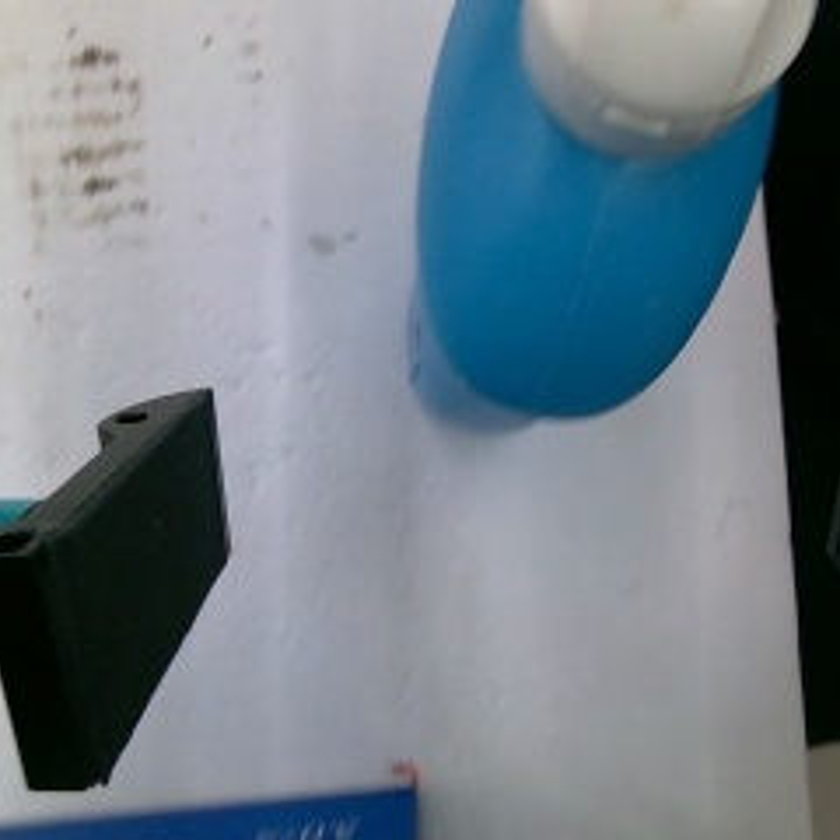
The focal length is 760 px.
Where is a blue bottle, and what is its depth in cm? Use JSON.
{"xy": [579, 236], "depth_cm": 10.4}
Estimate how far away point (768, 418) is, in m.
0.278
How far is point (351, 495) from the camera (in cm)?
26.6
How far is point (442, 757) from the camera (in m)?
0.265
